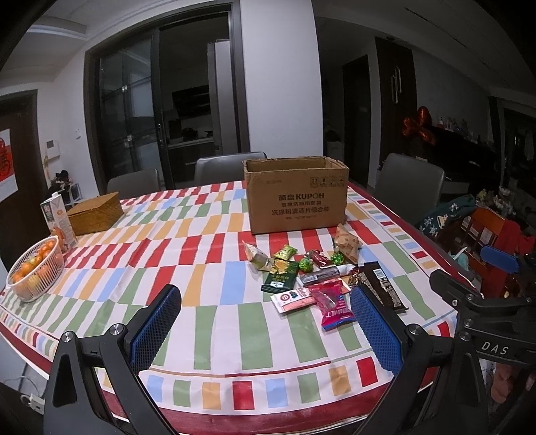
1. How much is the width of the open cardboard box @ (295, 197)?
about 22.6 centimeters
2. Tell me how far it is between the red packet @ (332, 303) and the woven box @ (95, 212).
about 74.2 centimeters
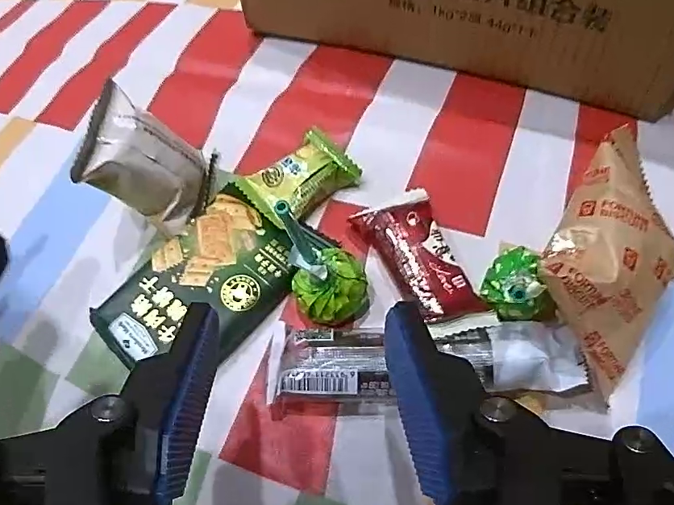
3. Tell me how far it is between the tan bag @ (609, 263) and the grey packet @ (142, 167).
about 16.3 centimeters
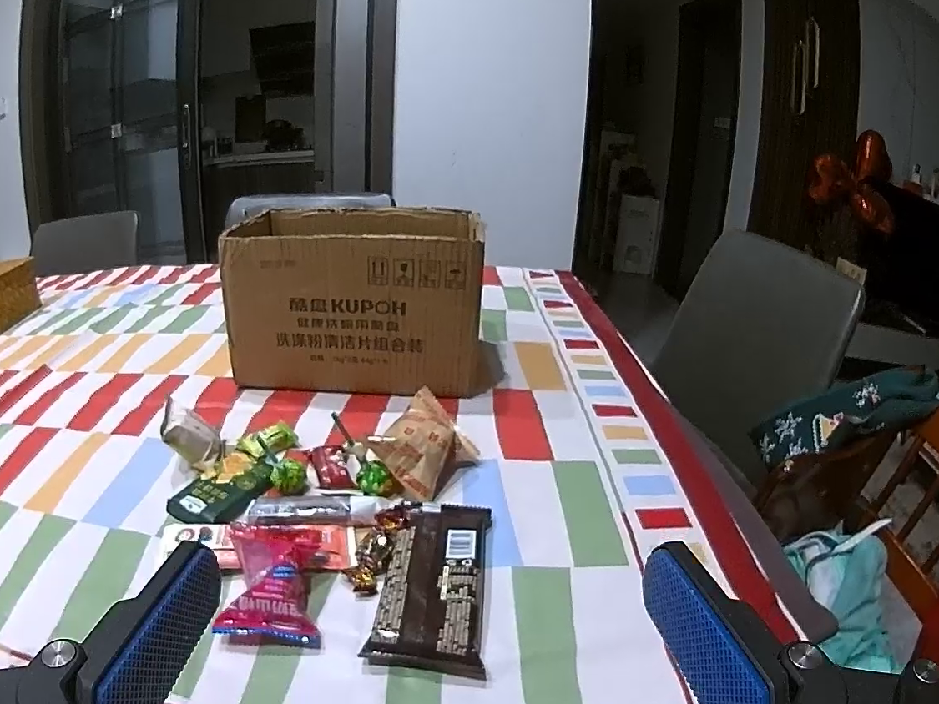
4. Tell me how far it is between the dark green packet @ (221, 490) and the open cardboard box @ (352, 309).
about 18.6 centimeters
